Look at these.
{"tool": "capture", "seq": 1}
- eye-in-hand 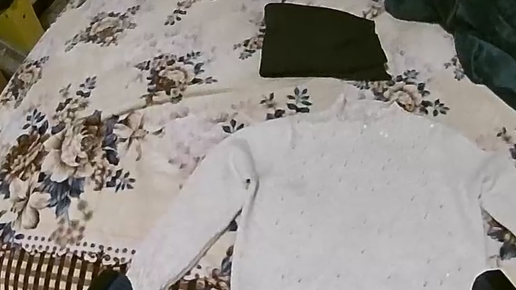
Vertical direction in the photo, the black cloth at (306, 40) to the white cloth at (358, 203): down.
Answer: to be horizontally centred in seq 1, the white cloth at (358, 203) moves left.
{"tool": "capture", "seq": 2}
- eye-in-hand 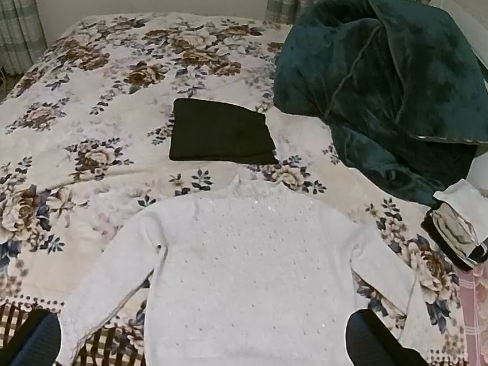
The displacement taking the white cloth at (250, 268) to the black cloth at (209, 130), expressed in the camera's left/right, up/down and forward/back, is 9.0 cm left, 38.8 cm up and 26.1 cm forward.
